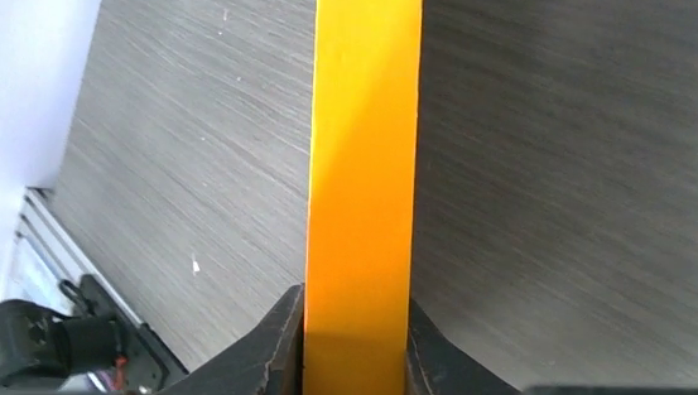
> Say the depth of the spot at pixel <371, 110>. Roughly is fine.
103 mm.
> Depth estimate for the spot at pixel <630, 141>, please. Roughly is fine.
302 mm.
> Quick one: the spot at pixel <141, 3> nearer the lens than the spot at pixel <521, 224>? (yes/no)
No.
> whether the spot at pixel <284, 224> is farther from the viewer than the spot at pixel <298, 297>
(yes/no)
Yes.
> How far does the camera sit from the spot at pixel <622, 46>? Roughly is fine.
309 mm.
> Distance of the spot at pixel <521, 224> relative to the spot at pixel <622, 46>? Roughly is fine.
116 mm.
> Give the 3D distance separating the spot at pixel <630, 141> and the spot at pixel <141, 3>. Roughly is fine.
539 mm.
